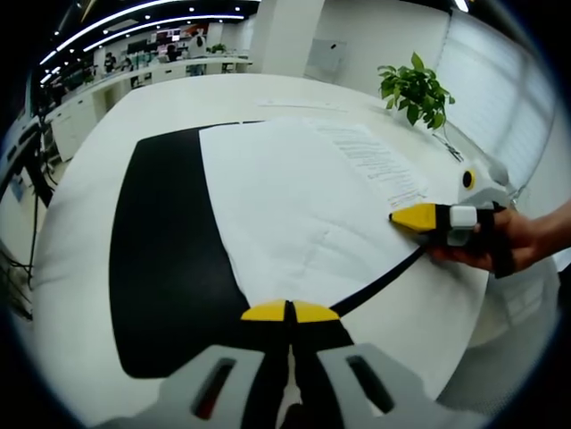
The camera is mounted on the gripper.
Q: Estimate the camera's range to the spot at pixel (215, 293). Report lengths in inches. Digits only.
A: 4.6
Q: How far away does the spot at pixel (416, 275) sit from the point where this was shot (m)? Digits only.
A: 0.158
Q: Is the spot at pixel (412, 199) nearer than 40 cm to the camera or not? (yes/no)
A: yes
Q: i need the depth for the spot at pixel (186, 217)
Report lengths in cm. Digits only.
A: 15.3
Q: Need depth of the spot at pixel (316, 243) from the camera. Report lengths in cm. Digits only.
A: 15.7
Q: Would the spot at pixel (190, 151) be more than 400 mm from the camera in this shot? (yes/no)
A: no
